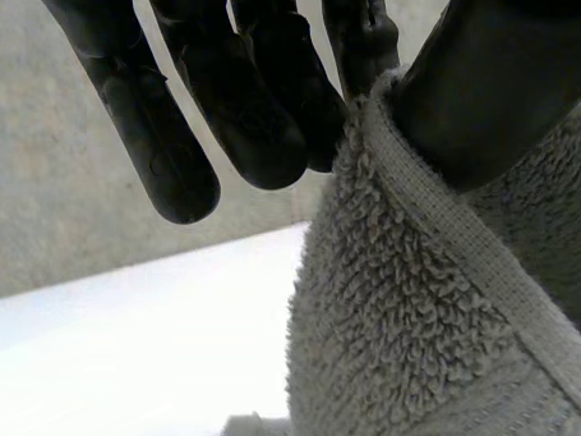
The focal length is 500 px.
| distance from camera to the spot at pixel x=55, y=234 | 0.62 meters |
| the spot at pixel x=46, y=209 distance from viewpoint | 0.61 meters |
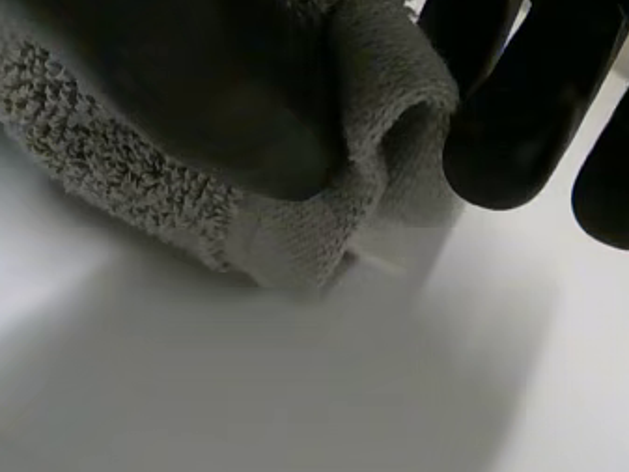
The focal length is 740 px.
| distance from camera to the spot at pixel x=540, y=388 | 0.25 meters |
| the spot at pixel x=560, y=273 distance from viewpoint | 0.30 meters |
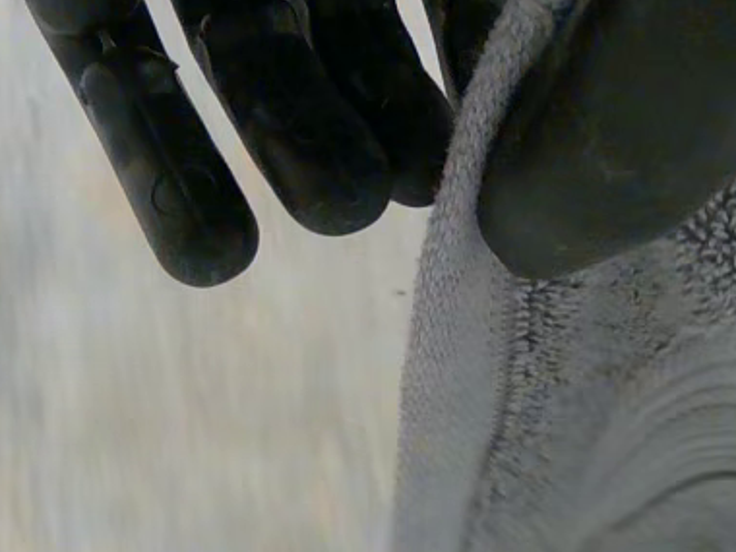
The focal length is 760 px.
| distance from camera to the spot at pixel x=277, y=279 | 0.57 meters |
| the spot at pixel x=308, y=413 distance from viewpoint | 0.58 meters |
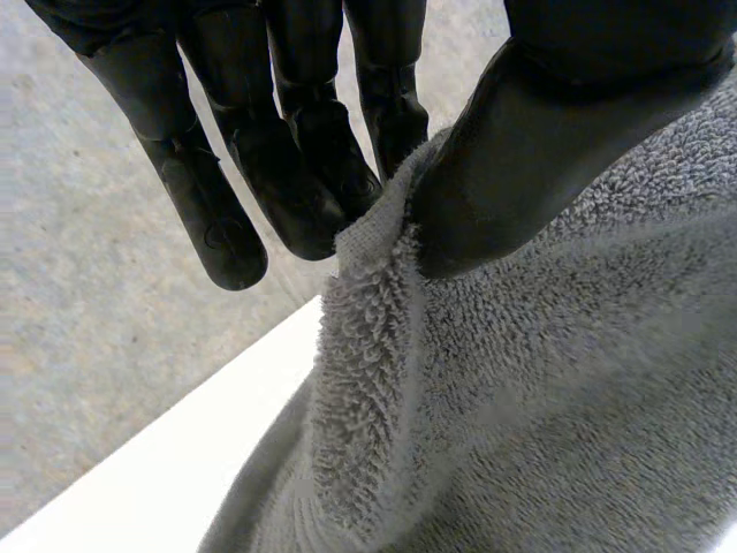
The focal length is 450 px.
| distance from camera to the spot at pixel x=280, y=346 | 0.59 meters |
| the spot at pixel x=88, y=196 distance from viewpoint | 0.53 meters |
